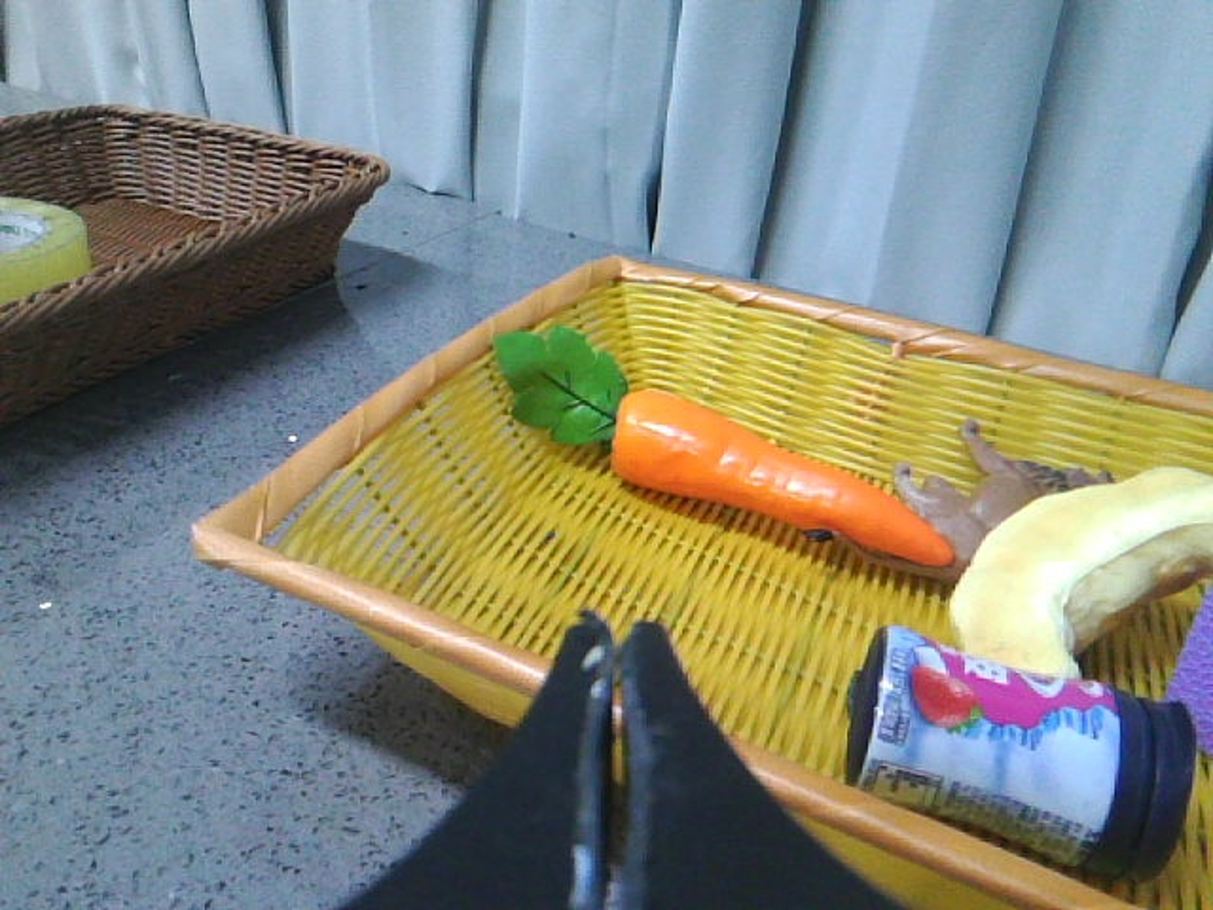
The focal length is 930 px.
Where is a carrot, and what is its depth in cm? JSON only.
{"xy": [679, 446], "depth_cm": 37.1}
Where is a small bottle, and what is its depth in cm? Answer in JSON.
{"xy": [1075, 768], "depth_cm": 23.5}
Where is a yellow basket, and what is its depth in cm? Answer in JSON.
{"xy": [431, 520], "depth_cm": 32.7}
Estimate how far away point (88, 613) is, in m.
0.31
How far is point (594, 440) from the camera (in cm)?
39.6
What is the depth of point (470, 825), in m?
0.07
